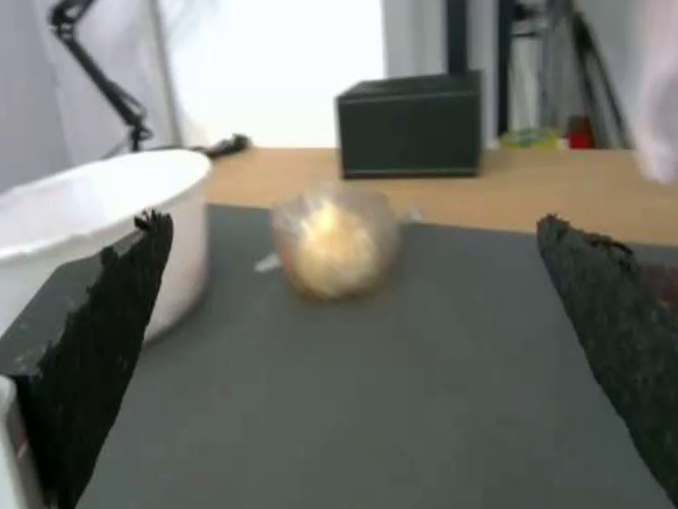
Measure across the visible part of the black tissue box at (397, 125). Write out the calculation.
Actual size: about 19.8 cm
Edges: (338, 127), (481, 123)
Apparent size = sqrt((481 - 338)^2 + (127 - 123)^2) = 143 px
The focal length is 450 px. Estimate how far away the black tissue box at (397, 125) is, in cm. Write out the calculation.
Distance from the camera = focal length * actual size / apparent size = 450 * 19.8 / 143 = 62.3 cm
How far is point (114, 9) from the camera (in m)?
1.02
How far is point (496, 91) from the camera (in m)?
1.29
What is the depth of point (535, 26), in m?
1.70
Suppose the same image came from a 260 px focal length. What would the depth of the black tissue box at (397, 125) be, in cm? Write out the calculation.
Distance from the camera = focal length * actual size / apparent size = 260 * 19.8 / 143 = 36.0 cm
